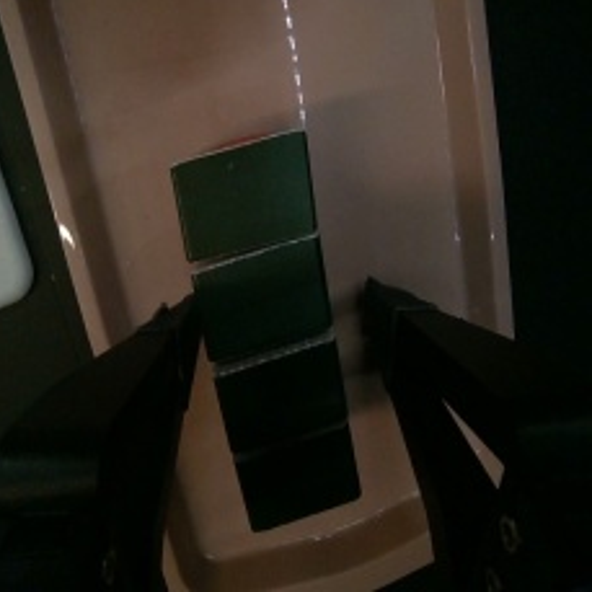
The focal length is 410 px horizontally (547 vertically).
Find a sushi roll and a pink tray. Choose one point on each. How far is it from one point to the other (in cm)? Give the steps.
Sushi roll: at (262, 319), depth ≈ 12.0 cm
Pink tray: at (158, 60), depth ≈ 13.9 cm
Gap in the image plane ≈ 7.4 cm
Depth gap = 13.9 - 12.0 = 1.9 cm
Distance = √(gap in the image plane² + depth gap²) = √(7.4² + 1.9²) = 7.6 cm
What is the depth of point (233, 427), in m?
0.125
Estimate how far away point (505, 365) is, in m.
0.085
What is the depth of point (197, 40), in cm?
13.9
